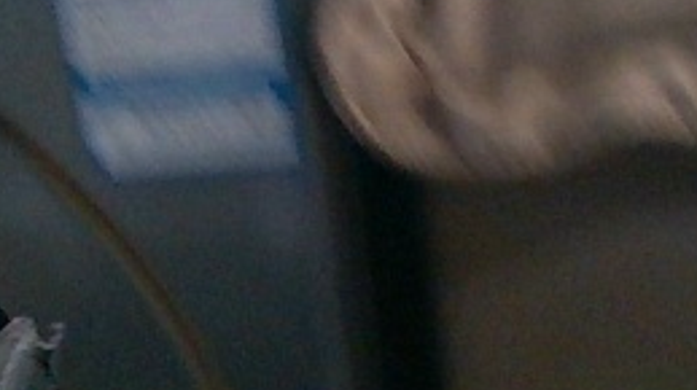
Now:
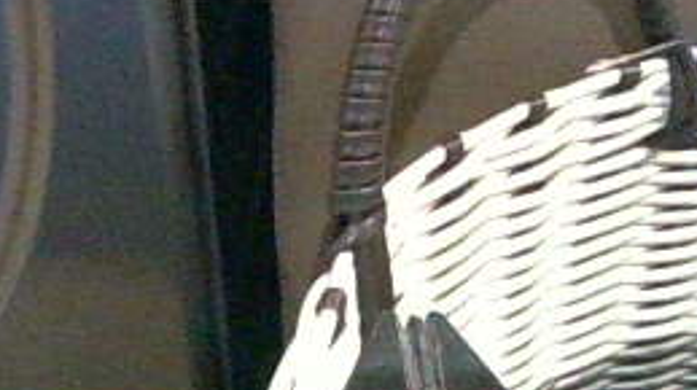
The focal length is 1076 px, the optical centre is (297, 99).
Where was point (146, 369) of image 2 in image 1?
out of view
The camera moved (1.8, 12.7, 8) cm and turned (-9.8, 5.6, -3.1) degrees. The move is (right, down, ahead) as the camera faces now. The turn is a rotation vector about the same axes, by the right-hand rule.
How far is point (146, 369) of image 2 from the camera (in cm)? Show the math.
In image 1: out of view, so can't triangulate
Depth by eye ≈ 40.0 cm
